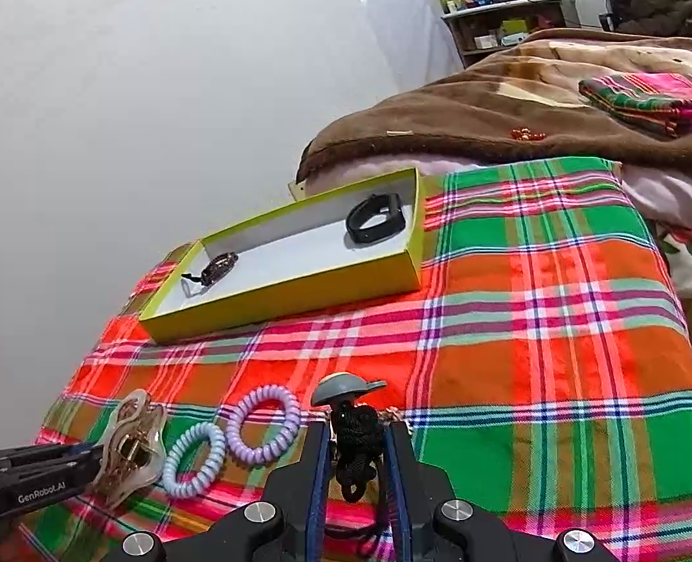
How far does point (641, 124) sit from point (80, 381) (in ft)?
2.769

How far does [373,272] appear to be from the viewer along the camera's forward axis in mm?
271

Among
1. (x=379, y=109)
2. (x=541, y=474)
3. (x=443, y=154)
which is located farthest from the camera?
(x=379, y=109)

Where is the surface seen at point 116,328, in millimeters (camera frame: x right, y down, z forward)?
(-299, 53, 455)

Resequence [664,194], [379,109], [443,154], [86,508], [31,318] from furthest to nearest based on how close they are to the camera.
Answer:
1. [31,318]
2. [379,109]
3. [443,154]
4. [664,194]
5. [86,508]

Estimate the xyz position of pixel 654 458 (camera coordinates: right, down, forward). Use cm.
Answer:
(12.9, 6.8, 11.6)

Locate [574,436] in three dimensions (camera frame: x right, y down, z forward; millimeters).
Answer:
(100, 65, 144)

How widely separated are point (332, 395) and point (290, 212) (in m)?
0.328

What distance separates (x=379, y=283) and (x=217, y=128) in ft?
3.525

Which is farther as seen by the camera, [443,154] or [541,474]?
[443,154]

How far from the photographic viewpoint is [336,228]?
1.320 feet

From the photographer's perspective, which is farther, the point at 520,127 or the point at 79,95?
the point at 79,95

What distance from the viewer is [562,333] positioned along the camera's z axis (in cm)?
19.0

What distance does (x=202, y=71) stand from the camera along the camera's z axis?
1.068 m

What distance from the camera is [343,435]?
11.6 centimetres

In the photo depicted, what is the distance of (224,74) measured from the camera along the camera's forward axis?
1.122 meters

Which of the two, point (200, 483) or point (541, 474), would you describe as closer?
point (541, 474)

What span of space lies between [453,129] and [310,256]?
1.042 feet

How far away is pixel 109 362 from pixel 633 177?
633 millimetres

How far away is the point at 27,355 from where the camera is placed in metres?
0.793

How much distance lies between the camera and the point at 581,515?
0.378 feet

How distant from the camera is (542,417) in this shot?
0.519 ft

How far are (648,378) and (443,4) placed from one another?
244.5cm
